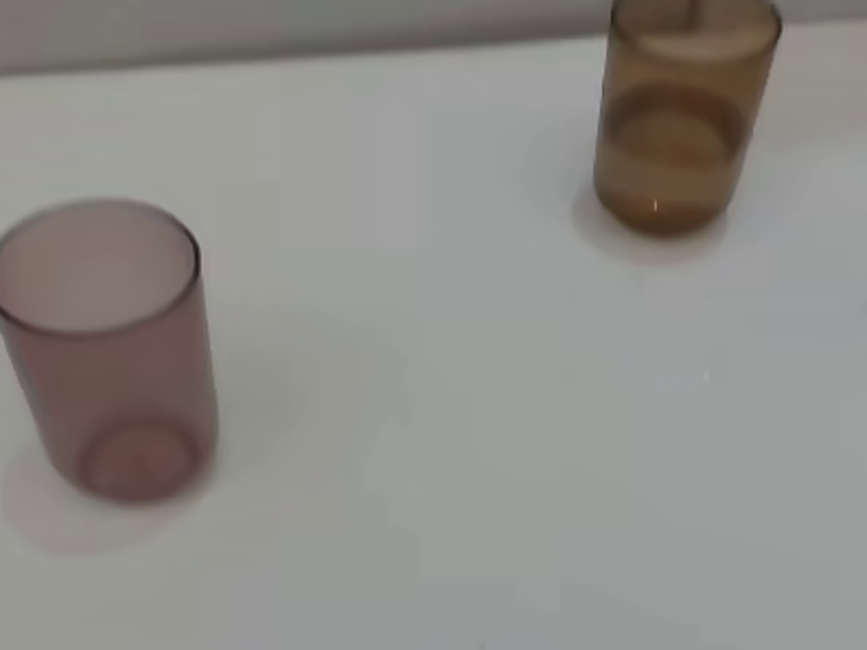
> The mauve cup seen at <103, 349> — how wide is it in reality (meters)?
0.063 m
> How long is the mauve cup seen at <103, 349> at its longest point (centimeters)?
10.5 cm
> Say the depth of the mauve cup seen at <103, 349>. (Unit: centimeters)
40.8 cm
